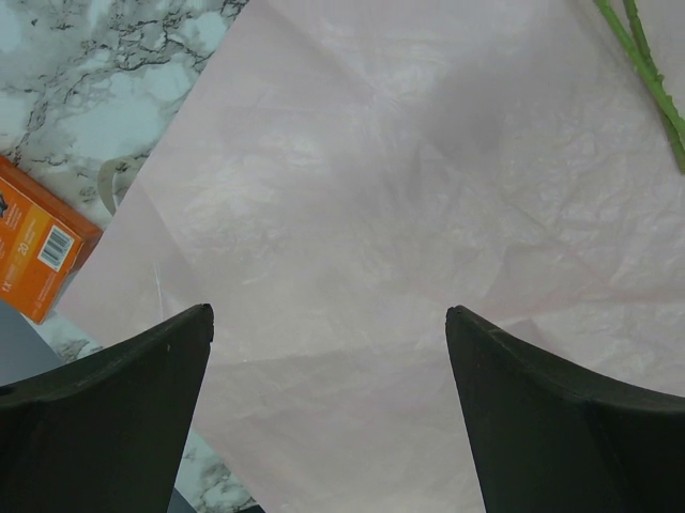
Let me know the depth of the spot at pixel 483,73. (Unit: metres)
0.247

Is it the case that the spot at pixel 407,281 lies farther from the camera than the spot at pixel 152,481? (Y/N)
Y.

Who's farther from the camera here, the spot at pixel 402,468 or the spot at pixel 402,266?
spot at pixel 402,468

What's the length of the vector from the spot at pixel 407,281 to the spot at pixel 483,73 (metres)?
0.143

